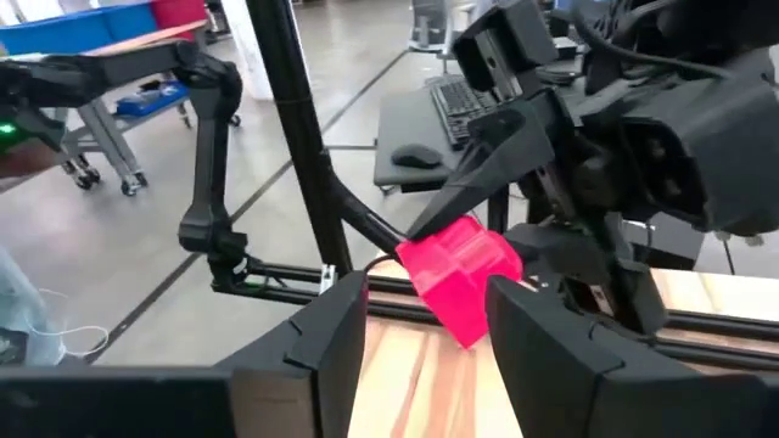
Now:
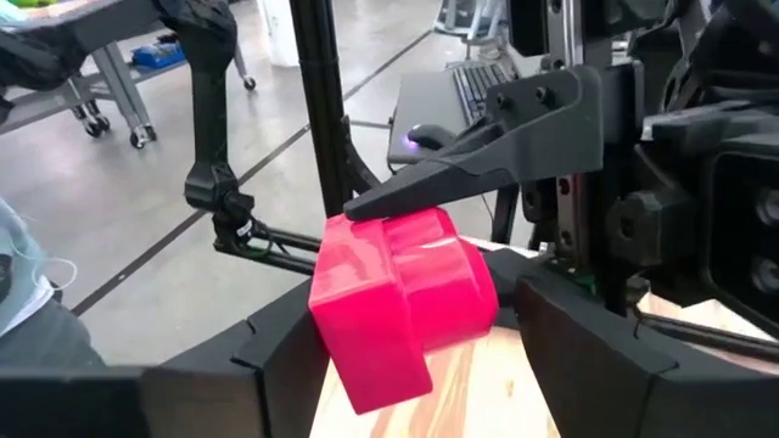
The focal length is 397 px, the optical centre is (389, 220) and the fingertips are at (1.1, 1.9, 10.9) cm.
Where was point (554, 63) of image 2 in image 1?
[503, 98]
